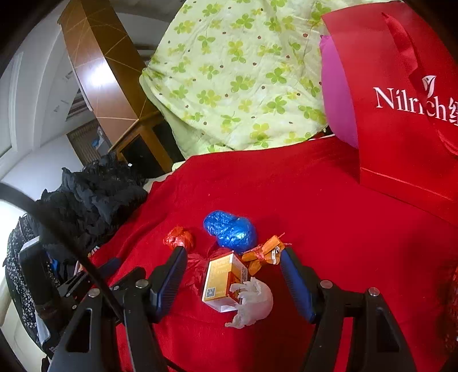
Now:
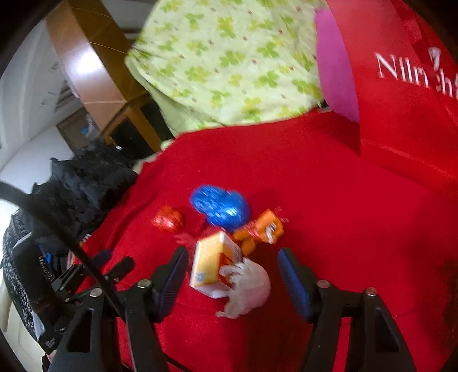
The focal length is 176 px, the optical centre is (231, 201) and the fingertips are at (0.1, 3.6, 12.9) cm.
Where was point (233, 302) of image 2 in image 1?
[239, 315]
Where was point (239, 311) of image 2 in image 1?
[244, 322]
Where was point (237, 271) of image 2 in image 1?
[244, 287]
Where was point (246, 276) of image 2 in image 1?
[251, 292]
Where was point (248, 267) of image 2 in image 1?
[254, 284]
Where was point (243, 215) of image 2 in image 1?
[250, 239]
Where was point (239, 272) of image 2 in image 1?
[246, 288]
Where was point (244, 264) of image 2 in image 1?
[250, 282]
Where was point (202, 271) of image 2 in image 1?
[211, 287]
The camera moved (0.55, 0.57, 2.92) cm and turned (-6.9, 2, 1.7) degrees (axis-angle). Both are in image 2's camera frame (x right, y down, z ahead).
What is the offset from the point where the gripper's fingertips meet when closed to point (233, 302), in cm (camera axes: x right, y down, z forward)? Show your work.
In image 1: (239, 315)
Lens distortion: too large to triangulate
Estimated depth ≈ 15.3 cm
Right of the camera ≈ 0.1 cm
Down from the camera ≈ 10.0 cm
Offset = (right, down, depth) - fingertips = (0.1, 10.0, 15.3) - (0.1, 3.6, 12.9) = (0.0, 6.4, 2.4) cm
Would closing now pinch that exact spot? no
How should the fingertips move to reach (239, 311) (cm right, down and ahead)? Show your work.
In image 1: (244, 322)
Lens distortion: too large to triangulate
Estimated depth ≈ 14.9 cm
Right of the camera ≈ 0.7 cm
Down from the camera ≈ 10.9 cm
Offset = (right, down, depth) - fingertips = (0.7, 10.9, 14.9) - (0.1, 3.6, 12.9) = (0.6, 7.3, 2.0) cm
Would closing now pinch that exact spot? no
